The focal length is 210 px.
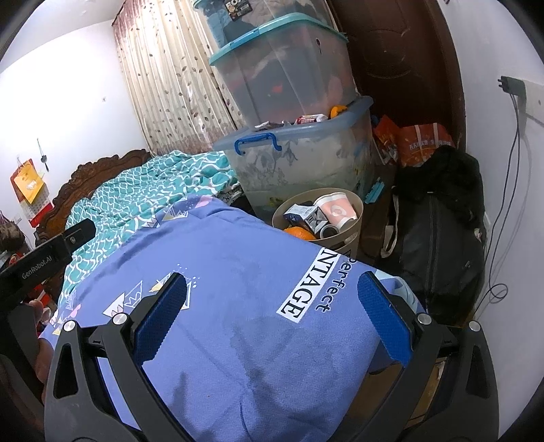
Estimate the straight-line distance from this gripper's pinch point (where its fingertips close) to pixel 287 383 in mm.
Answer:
153

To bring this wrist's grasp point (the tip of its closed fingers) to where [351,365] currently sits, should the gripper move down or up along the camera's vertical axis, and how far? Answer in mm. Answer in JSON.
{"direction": "down", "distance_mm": 122}

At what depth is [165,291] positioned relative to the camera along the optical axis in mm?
89

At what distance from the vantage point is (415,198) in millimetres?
646

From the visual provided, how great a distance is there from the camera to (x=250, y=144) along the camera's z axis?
0.563 metres

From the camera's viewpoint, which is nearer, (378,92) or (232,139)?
(232,139)

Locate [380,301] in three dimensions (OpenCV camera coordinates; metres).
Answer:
(0.051, 0.039, 0.085)

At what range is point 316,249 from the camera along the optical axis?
34.1 centimetres

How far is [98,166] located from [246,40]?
226.3cm

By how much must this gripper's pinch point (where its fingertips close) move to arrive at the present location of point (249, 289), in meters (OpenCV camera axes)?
(-0.037, 0.075, 0.190)

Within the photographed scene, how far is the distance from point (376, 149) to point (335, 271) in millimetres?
923

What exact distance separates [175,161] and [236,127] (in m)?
0.587

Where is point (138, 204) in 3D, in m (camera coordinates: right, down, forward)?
(-0.876, -0.098, 1.171)

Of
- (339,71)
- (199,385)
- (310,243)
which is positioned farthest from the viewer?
(339,71)

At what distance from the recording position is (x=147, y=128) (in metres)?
2.015

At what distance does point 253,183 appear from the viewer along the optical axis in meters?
0.704

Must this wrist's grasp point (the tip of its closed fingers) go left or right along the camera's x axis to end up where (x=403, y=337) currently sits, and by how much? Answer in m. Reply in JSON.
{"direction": "right", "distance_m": 0.050}

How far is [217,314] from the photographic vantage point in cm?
29.2

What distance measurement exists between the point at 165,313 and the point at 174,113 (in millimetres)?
2024

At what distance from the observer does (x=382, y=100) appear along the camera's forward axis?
38.84 inches

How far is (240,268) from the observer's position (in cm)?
36.6

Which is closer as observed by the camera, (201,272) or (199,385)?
(199,385)

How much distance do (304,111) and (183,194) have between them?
2.165ft

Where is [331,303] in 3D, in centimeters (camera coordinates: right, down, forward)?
(7.8, 11.0, 25.3)

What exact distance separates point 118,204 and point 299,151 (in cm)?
174.6

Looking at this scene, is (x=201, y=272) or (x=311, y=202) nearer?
(x=201, y=272)

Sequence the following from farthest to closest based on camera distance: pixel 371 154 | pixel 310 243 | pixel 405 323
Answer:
1. pixel 371 154
2. pixel 310 243
3. pixel 405 323
